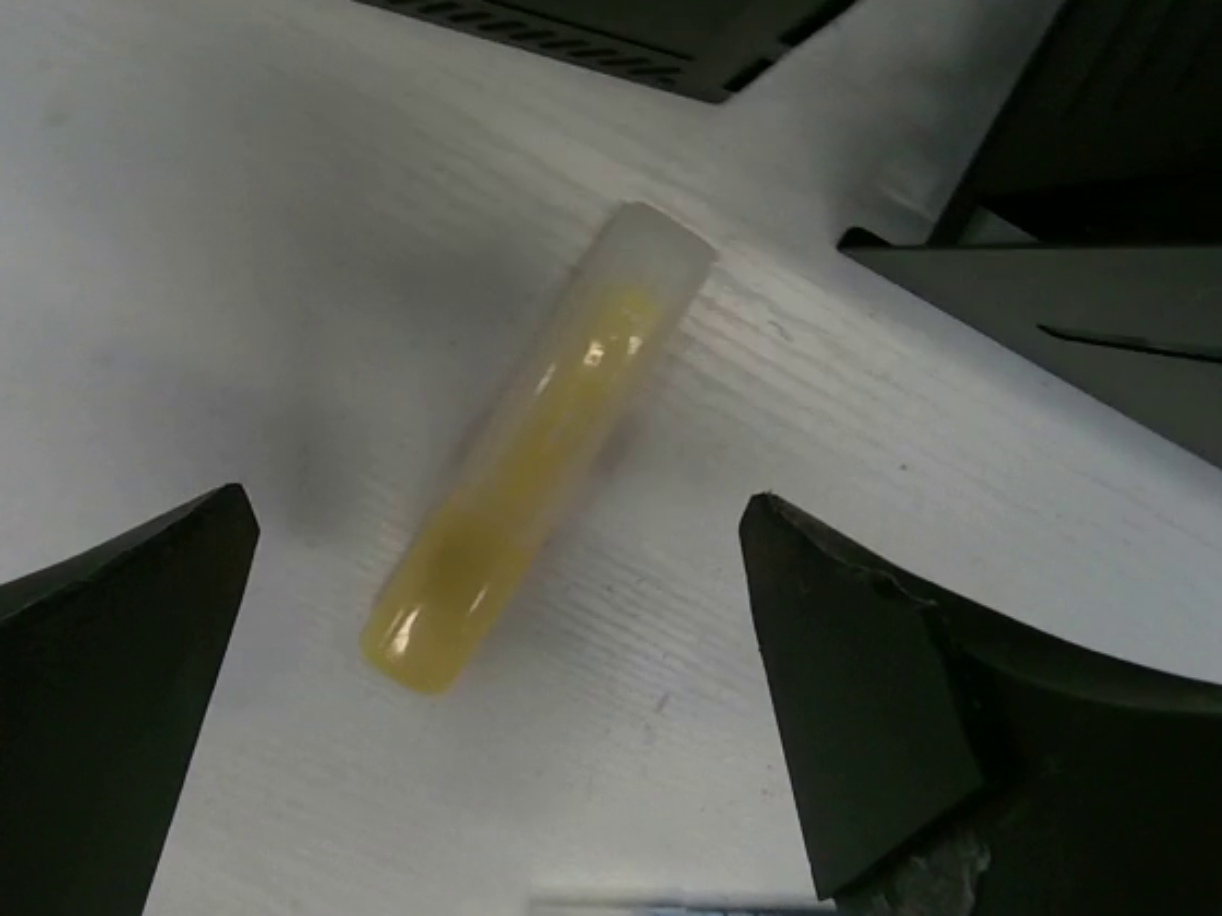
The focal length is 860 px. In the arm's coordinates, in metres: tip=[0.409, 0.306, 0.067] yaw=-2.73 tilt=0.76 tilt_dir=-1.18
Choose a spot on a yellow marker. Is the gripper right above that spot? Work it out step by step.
Yellow marker: at (532, 455)
Where the gripper would land: (499, 479)
Error right in the picture ~ 0.007 m
Error up in the picture ~ 0.006 m
Picture right, in the arm's axes = (cos(yaw), sin(yaw)) = (cos(-2.73), sin(-2.73)) = (-0.916, -0.400)
Picture up, in the arm's axes = (-sin(yaw), cos(yaw)) = (0.400, -0.916)
Move = error right * picture right + error up * picture up = 0.007 * (-0.916, -0.400) + 0.006 * (0.400, -0.916) = (-0.004, -0.008) m
Target = tip + move = (0.409, 0.306) + (-0.004, -0.008) = (0.405, 0.298) m
Distance to move = sqrt((-0.004)**2 + (-0.008)**2) = 0.009 m
Lined up (within 0.02 m)? 0.009 < 0.02, so yes
